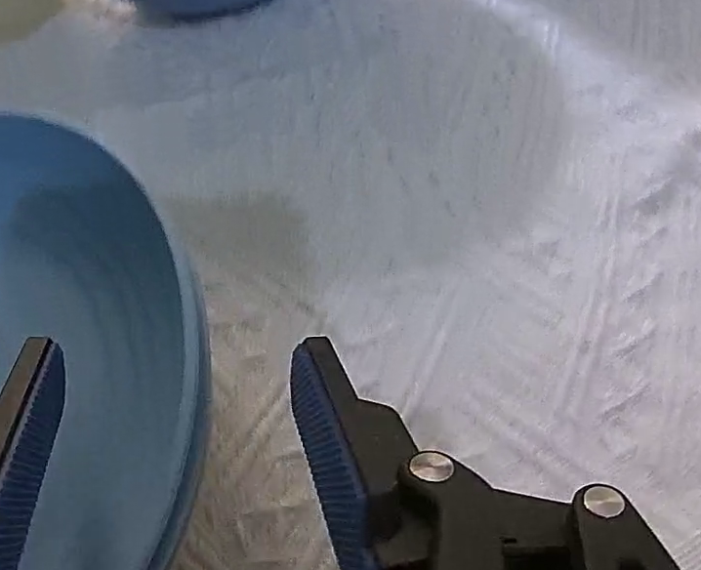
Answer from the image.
**Question:** what is distance between the spot at (438, 133) and the spot at (483, 87)
[inches]
**Answer:** 1.3

**Question:** what is distance between the spot at (10, 451) and the spot at (249, 529)
[inches]
**Answer:** 2.8

**Question:** what is distance between the spot at (465, 521) and the spot at (486, 321)
[inches]
**Answer:** 3.6

**Question:** I need to know which is nearer the camera, the spot at (486, 321) or the spot at (249, 529).
**Answer:** spot at (249, 529)

